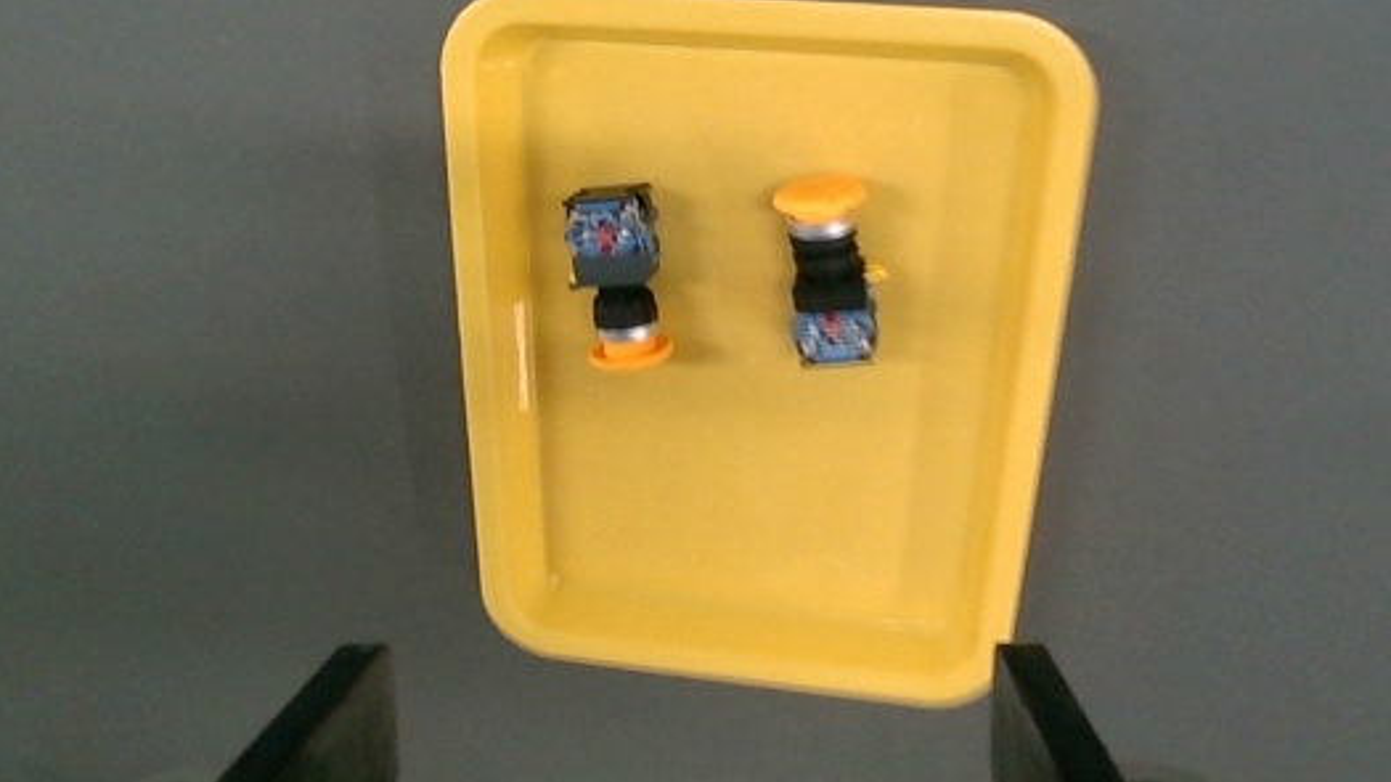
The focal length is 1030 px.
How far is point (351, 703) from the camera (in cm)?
13.5
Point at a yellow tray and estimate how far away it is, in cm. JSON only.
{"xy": [724, 512], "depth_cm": 52.2}
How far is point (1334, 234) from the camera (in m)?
0.43
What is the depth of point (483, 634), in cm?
57.7
